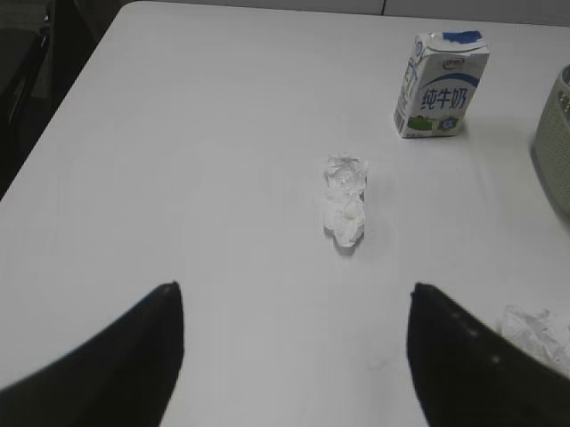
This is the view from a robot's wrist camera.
distance left right from fingers to the basket at (556, 142), in centimeters?
Answer: 25.0 centimetres right
How much more must the gripper move forward for its fingers to be level with the basket at (556, 142), in centimeters?
Answer: 30.6 centimetres
